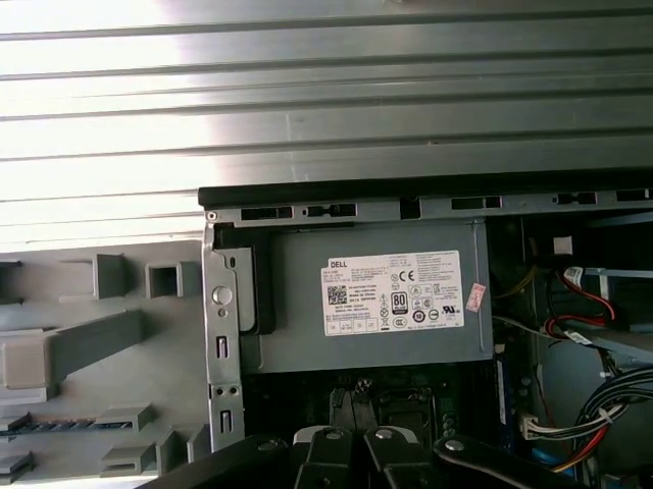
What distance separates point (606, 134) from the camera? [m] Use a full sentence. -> The camera is separated from point (606, 134) by 0.386 metres.
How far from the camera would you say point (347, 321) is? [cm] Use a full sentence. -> Point (347, 321) sits 22.2 centimetres from the camera.
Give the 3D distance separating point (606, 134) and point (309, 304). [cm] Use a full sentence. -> A string stretched from point (606, 134) to point (309, 304) would measure 35.4 centimetres.
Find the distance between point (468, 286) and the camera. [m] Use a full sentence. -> The depth of point (468, 286) is 0.224 metres.
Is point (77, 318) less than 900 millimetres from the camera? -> Yes
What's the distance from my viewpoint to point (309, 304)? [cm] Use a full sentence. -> The distance from the camera to point (309, 304) is 22.2 centimetres.
